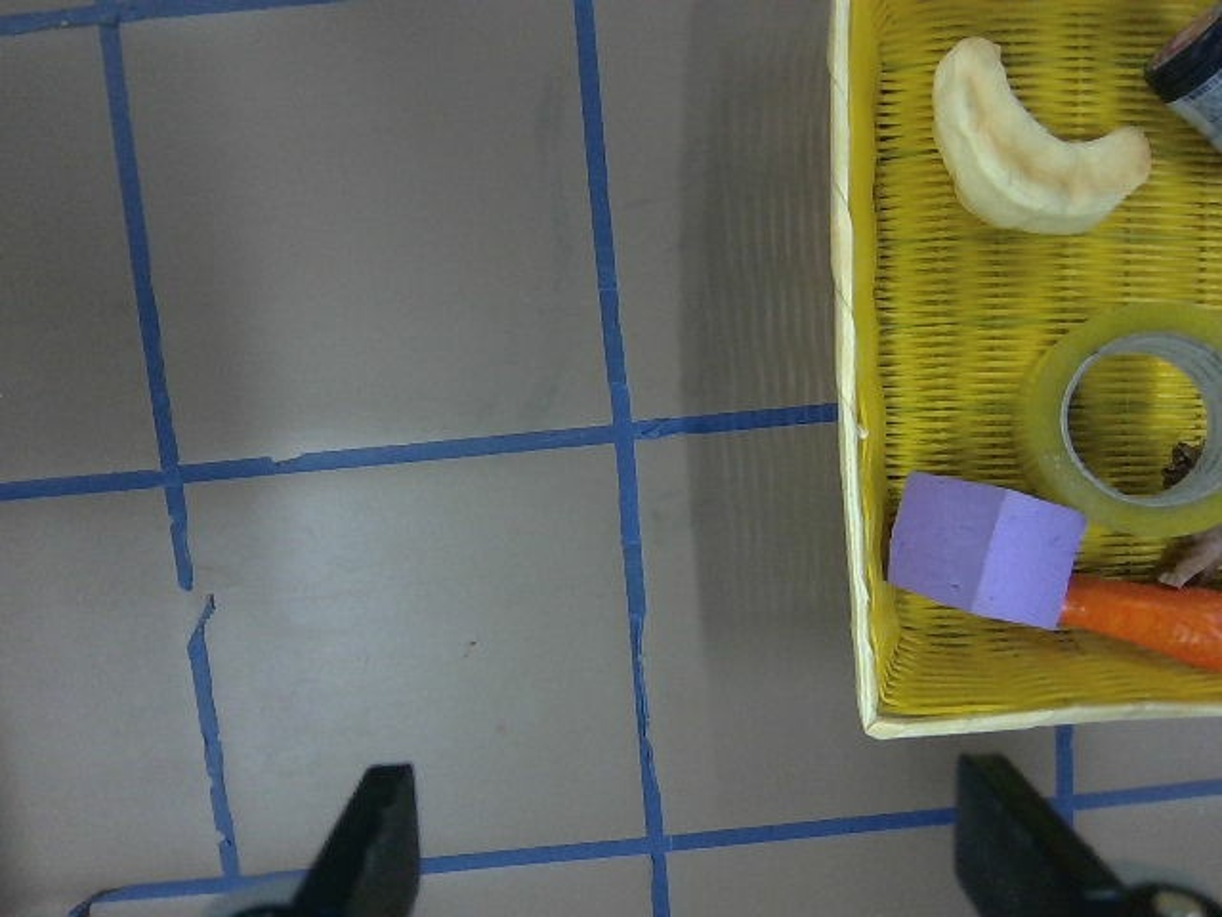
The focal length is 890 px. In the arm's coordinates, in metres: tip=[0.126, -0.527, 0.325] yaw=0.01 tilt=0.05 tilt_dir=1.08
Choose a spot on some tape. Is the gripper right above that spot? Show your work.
Tape: at (1180, 335)
Spot straight below the gripper: (627, 532)
Error right in the image ≈ 0.260 m
Error up in the image ≈ 0.095 m
Image right, in the arm's axes = (cos(yaw), sin(yaw)) = (cos(0.01), sin(0.01)) = (1.000, 0.010)
Image up, in the arm's axes = (-sin(yaw), cos(yaw)) = (-0.010, 1.000)
Move = error right · image right + error up · image up = 0.260 · (1.000, 0.010) + 0.095 · (-0.010, 1.000) = (0.259, 0.098) m
Target = tip + move = (0.126, -0.527) + (0.259, 0.098) = (0.385, -0.429) m
Length of the move = √(0.259² + 0.098²) = 0.277 m
Lined up (within 0.02 m)? 0.277 ≥ 0.02, so no
